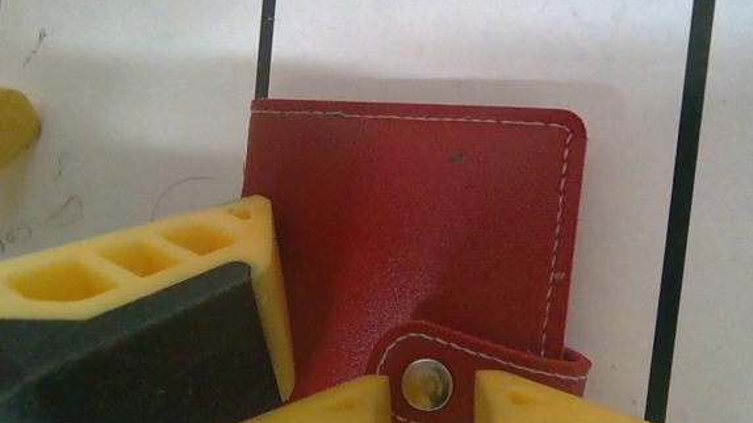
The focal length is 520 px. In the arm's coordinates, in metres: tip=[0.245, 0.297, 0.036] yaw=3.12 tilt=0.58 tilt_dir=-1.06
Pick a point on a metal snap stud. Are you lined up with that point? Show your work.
Metal snap stud: pixel (427, 381)
Where the gripper would land: (442, 390)
Offset right in the picture ≈ -0.003 m
Offset up in the picture ≈ 0.001 m
Picture right, in the arm's axes = (cos(yaw), sin(yaw)) = (cos(3.12), sin(3.12)) = (-1.000, 0.022)
Picture up, in the arm's axes = (-sin(yaw), cos(yaw)) = (-0.022, -1.000)
Move = offset right × picture right + offset up × picture up = -0.003 × (-1.000, 0.022) + 0.001 × (-0.022, -1.000) = (0.003, -0.001) m
New position = tip + move = (0.245, 0.297) + (0.003, -0.001) = (0.248, 0.296) m
Distance to move = √(0.003² + (-0.001)²) = 0.003 m
Lined up (within 0.02 m)? 0.003 < 0.02, so yes
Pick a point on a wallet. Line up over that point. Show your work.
Wallet: pixel (427, 217)
Where the gripper would land: (442, 390)
Offset right in the picture ≈ -0.003 m
Offset up in the picture ≈ 0.033 m
Picture right, in the arm's axes = (cos(yaw), sin(yaw)) = (cos(3.12), sin(3.12)) = (-1.000, 0.022)
Picture up, in the arm's axes = (-sin(yaw), cos(yaw)) = (-0.022, -1.000)
Move = offset right × picture right + offset up × picture up = -0.003 × (-1.000, 0.022) + 0.033 × (-0.022, -1.000) = (0.002, -0.033) m
New position = tip + move = (0.245, 0.297) + (0.002, -0.033) = (0.247, 0.264) m
Distance to move = √(0.002² + (-0.033)²) = 0.033 m
Lined up already (within 0.02 m)? 0.033 ≥ 0.02, so no
